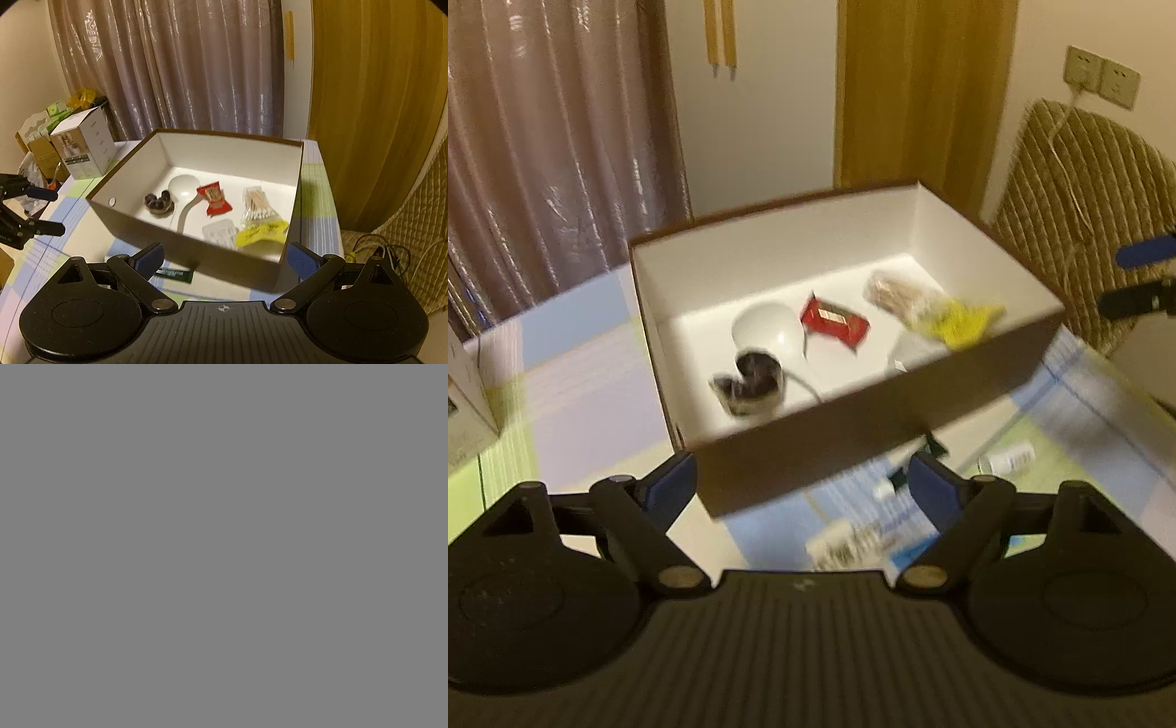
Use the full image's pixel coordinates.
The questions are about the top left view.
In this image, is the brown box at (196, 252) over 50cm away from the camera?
no

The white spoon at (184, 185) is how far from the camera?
44.5cm

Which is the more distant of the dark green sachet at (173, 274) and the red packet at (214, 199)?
the red packet

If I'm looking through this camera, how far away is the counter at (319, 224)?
36.6cm

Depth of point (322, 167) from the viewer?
47.9cm

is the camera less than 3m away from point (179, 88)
yes

